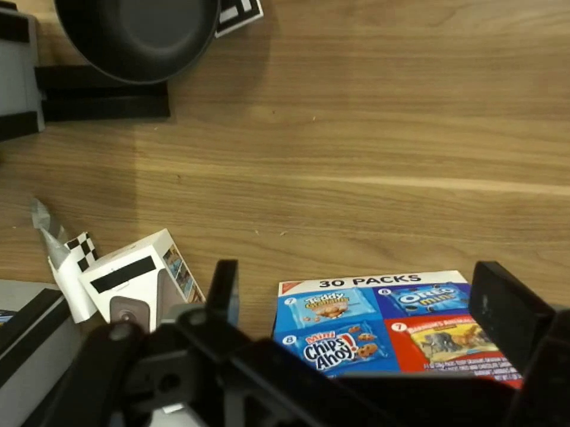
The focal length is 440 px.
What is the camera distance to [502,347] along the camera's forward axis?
0.141m

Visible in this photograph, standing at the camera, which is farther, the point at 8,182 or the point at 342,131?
the point at 8,182

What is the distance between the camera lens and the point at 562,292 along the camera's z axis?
58.6cm

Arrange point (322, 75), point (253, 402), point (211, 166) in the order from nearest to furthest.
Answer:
1. point (253, 402)
2. point (322, 75)
3. point (211, 166)

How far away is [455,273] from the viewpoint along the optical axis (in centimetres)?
57.6

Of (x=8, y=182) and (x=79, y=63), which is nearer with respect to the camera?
(x=79, y=63)

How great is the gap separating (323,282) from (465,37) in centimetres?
33.7

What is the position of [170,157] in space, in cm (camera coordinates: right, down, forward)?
(-14.6, -7.2, 55.3)

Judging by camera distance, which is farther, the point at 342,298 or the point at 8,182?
the point at 8,182

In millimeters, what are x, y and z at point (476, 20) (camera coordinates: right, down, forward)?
(210, -212, 485)

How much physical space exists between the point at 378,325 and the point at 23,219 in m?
0.489

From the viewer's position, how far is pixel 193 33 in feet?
1.627

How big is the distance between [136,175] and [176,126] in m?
0.088

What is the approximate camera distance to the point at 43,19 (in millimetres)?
507

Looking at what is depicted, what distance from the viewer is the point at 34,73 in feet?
1.673

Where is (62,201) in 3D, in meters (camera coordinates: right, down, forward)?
(-0.300, -0.016, 0.580)

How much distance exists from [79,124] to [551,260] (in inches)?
24.81

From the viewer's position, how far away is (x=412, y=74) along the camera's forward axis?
505mm

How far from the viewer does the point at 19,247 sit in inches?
23.79

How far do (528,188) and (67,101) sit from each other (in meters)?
0.573

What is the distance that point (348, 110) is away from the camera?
0.521 m

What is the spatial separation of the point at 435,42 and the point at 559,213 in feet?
0.869

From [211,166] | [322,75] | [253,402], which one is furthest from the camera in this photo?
[211,166]
